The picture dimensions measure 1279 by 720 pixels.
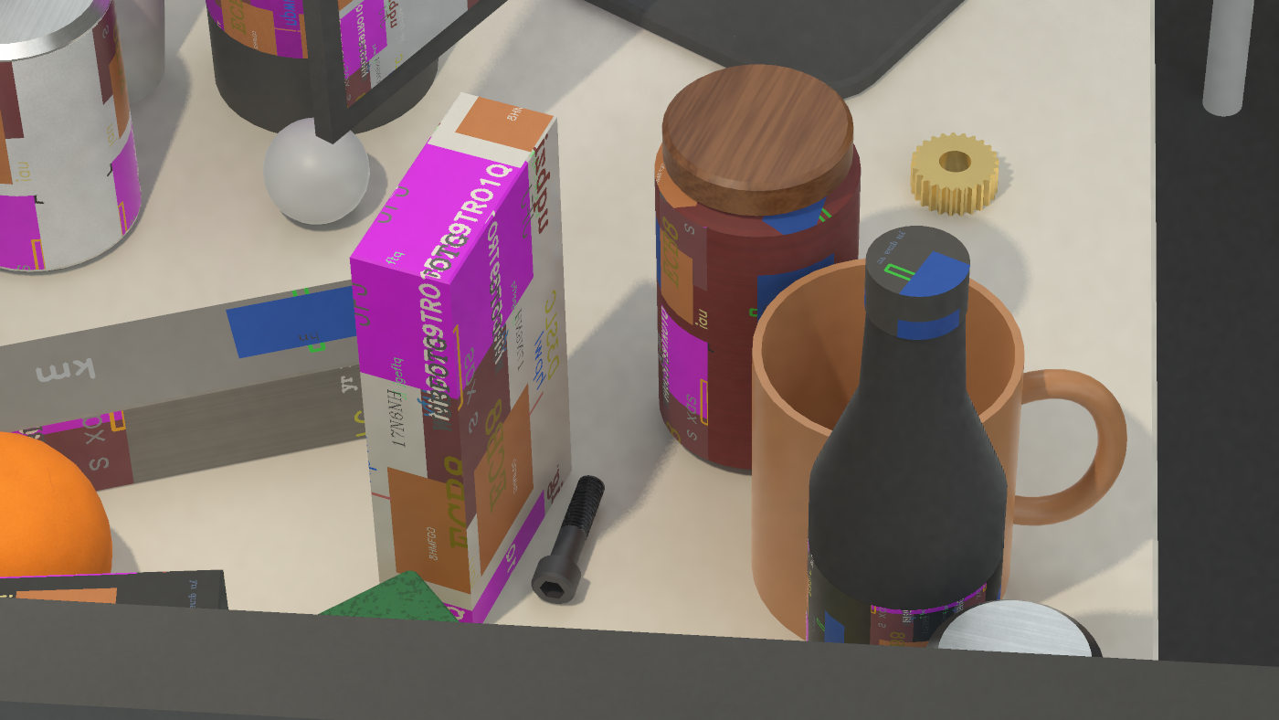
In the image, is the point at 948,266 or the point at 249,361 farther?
the point at 249,361

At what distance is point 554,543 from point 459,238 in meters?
0.159

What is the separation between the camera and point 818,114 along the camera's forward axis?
4.399 ft

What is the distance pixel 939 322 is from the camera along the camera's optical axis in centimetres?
114.8

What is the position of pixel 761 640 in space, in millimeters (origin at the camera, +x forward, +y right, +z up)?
(587, 18, -41)

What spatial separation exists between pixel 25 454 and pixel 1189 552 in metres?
1.349

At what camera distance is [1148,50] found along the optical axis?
1573mm

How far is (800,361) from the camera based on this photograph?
53.40 inches

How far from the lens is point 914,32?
5.150 ft

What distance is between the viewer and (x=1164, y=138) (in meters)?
2.835

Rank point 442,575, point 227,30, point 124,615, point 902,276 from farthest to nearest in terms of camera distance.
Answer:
1. point 227,30
2. point 442,575
3. point 902,276
4. point 124,615

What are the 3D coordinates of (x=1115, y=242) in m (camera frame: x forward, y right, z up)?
(1.494, 0.177, 0.044)

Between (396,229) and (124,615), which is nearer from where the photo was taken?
(124,615)

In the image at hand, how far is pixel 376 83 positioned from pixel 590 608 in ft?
0.669

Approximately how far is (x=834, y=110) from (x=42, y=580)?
0.305 metres

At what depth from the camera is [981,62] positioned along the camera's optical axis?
1.569 meters

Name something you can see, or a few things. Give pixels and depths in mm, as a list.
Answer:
- gear (954, 174): 1504 mm
- jar (742, 234): 1328 mm

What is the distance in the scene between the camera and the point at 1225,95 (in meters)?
2.837
